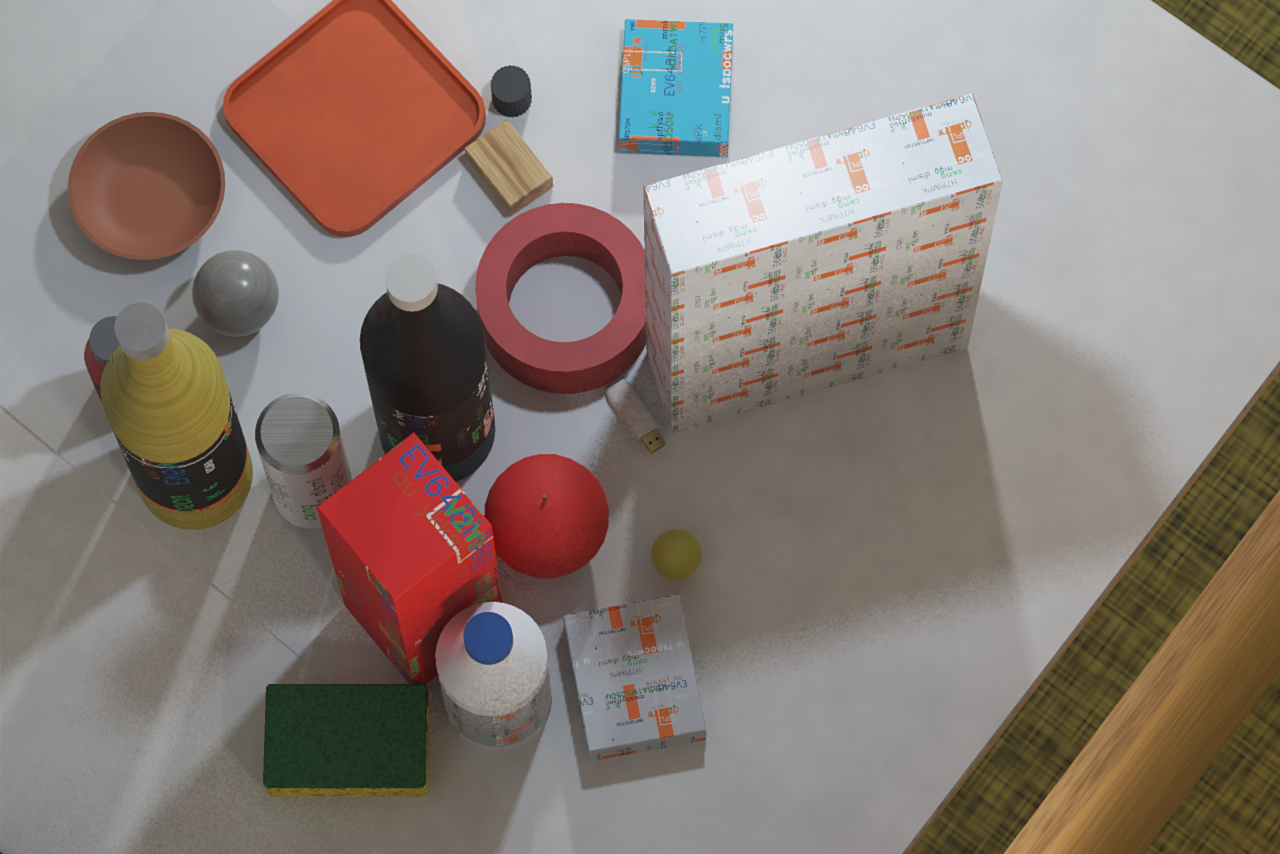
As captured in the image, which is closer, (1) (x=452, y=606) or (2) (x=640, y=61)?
(1) (x=452, y=606)

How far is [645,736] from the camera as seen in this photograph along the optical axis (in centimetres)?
270.7

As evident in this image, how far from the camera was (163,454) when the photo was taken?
2.618 meters

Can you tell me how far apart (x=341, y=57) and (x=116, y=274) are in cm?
21.1

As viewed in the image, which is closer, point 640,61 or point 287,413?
point 287,413

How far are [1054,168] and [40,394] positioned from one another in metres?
0.688

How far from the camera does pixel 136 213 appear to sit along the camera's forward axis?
2840 mm

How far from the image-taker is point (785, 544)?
2774 millimetres

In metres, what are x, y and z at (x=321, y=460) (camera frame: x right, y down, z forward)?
(-0.198, 0.021, 2.654)

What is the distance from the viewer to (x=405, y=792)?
8.898 feet

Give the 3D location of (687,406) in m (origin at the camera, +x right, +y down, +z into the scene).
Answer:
(0.031, -0.013, 2.751)

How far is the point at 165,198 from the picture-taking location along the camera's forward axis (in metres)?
2.843

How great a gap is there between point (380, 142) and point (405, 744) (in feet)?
1.376

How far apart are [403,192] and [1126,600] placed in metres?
1.034

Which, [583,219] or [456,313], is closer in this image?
[456,313]

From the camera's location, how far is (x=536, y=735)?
107.74 inches

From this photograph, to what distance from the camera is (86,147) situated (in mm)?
2835
